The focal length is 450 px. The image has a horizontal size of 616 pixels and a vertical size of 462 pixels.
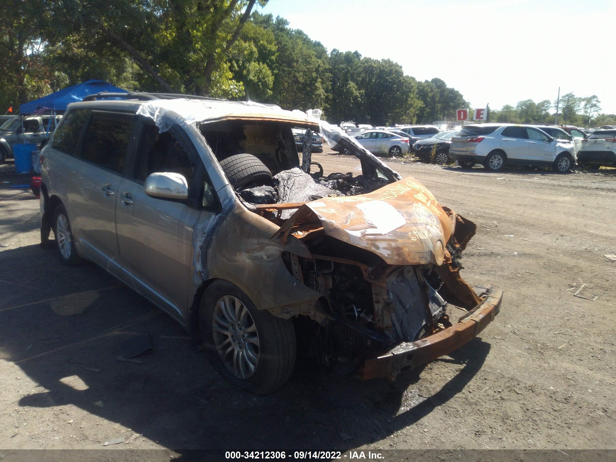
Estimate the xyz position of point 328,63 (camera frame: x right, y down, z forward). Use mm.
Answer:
(2915, -24268, 65500)

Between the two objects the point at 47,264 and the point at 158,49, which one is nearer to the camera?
the point at 47,264

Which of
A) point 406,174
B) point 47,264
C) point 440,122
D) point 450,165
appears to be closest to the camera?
point 47,264

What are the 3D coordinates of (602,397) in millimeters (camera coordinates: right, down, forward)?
(2116, 1193, 3238)

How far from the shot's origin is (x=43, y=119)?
18578mm

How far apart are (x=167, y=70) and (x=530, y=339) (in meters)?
13.3

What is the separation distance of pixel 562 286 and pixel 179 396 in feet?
14.7

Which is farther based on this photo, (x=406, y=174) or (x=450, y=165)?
(x=450, y=165)

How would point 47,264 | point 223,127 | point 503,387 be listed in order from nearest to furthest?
point 503,387 → point 223,127 → point 47,264

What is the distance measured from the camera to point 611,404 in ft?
10.3

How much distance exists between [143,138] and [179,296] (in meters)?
1.48

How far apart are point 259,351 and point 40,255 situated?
15.0ft

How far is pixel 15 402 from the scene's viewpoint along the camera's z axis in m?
3.06

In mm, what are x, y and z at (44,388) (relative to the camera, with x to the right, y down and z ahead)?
(-1887, 1126, 3227)

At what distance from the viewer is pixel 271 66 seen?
46.4m

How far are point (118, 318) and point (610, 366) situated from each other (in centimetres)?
430

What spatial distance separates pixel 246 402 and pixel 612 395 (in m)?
2.62

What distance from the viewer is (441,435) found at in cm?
282

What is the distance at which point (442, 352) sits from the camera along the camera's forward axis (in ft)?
9.51

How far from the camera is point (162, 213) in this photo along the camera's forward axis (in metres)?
3.55

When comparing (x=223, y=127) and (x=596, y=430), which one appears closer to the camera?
(x=596, y=430)

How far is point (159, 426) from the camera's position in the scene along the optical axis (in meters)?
2.84

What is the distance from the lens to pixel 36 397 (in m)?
3.13
